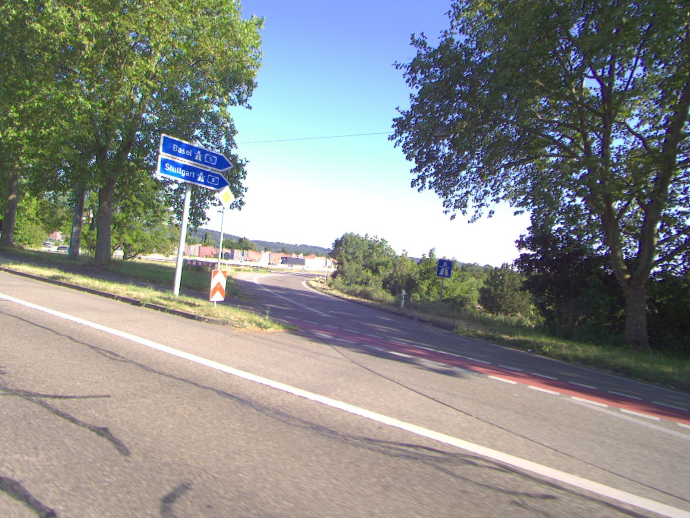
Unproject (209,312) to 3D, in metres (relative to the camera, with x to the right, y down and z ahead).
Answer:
(-3.31, 1.26, 10.22)

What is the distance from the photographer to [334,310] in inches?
724

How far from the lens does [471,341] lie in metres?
14.5

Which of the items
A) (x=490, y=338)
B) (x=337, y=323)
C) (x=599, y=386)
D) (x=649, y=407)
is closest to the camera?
(x=649, y=407)

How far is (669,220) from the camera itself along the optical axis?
19838 mm

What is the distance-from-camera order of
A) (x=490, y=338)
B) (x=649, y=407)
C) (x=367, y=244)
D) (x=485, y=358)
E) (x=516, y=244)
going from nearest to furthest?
(x=649, y=407)
(x=485, y=358)
(x=490, y=338)
(x=516, y=244)
(x=367, y=244)

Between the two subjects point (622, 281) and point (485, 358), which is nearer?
point (485, 358)

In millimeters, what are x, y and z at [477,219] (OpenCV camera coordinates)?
(6472, -1845, 21260)

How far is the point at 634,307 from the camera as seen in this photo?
15950mm

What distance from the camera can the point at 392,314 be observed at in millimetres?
21814

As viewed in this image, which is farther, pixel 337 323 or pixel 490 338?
pixel 490 338

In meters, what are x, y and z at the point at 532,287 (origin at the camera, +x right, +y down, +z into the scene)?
(8.76, 1.30, 20.27)

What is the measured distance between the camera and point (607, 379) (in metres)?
10.6

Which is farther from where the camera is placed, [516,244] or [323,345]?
[516,244]

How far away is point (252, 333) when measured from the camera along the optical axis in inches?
356

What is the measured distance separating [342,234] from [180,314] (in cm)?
6120

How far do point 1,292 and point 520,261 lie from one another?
18.6 meters

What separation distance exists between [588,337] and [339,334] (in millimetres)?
10694

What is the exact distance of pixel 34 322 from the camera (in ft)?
23.2

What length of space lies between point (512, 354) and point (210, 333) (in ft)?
29.2

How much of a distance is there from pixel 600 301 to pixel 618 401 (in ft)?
30.9

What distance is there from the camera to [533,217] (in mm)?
14848

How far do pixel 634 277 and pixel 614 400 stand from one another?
1006cm
